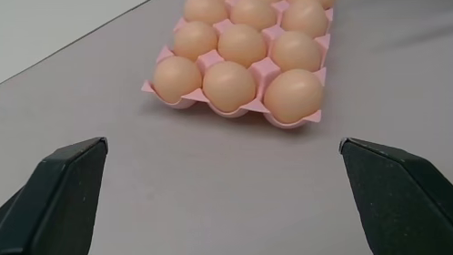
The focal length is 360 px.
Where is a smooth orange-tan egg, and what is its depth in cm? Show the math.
Pixel: (176, 75)
Endpoints: (155, 91), (194, 65)
Apparent size = √((194 − 155)² + (91 − 65)²) = 47 px
True size ≈ 3.6 cm
Distance from the camera = focal length × true size ÷ apparent size = 360 × 3.6 ÷ 47 = 27.6 cm
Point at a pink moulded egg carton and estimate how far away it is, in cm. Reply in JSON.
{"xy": [264, 70], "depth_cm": 27.9}
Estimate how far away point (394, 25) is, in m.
0.363
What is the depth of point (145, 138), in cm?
27.6
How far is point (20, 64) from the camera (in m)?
0.356
